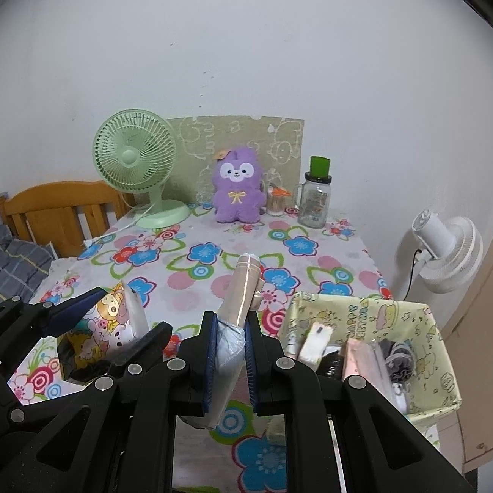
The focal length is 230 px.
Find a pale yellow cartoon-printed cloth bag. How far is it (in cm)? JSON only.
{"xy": [366, 319], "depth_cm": 24.8}
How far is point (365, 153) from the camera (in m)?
0.58
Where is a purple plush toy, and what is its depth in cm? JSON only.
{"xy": [240, 199], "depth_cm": 59.2}
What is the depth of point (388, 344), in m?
0.23
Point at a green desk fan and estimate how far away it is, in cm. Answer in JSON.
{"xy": [134, 144], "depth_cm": 44.9}
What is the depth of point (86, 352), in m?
0.12
